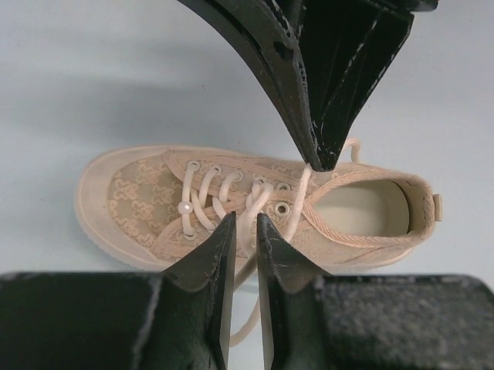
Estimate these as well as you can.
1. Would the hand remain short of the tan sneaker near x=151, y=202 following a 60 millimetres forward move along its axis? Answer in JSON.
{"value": false}
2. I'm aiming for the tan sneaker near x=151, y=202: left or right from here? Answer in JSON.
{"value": "left"}
